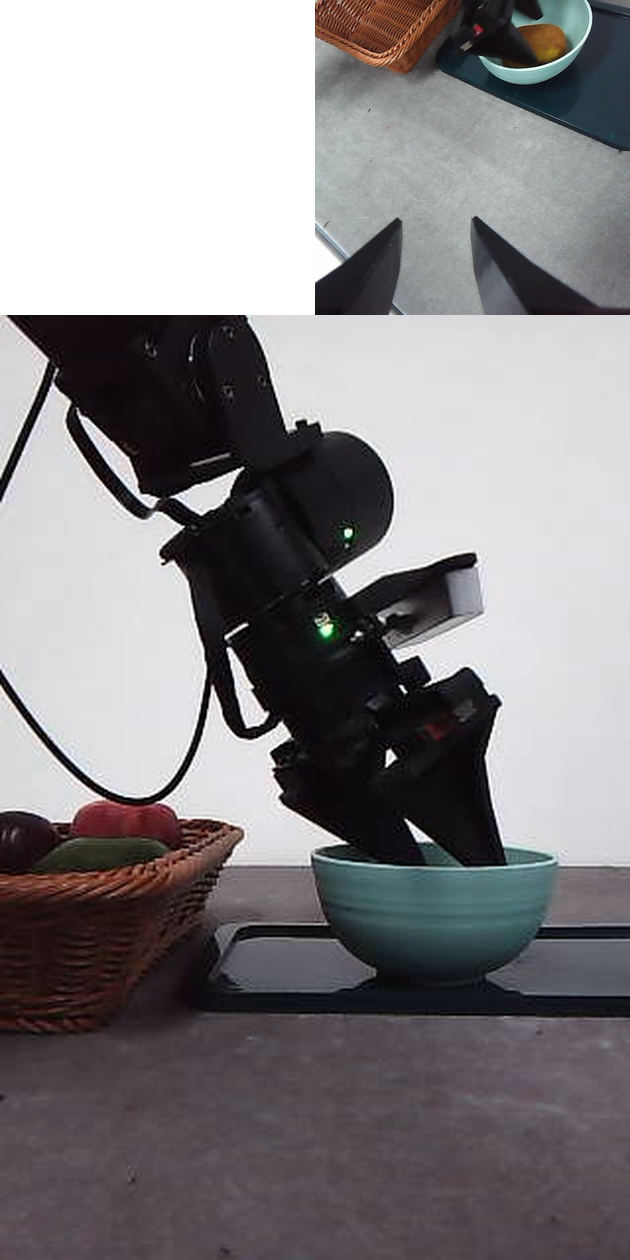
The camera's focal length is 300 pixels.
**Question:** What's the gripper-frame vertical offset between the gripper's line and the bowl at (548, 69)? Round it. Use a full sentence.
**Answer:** For the arm to point straight at the bowl at (548, 69), its up/down shift in the gripper's own frame is 5 cm up.

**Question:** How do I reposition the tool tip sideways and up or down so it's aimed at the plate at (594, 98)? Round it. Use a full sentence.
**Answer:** Along its own axes, the gripper should go toward the plate at (594, 98) by 17 cm right and 2 cm up.

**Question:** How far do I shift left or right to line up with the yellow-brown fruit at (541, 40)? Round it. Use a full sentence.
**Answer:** The left-right offset of the yellow-brown fruit at (541, 40) with respect to the end effector is 11 cm right.

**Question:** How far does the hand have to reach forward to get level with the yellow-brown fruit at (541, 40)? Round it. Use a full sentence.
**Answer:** In the gripper's forward direction, the gap from the tips to the yellow-brown fruit at (541, 40) measures 23 cm.

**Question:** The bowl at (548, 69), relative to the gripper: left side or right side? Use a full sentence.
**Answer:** Relative to the end effector, the bowl at (548, 69) falls on the right.

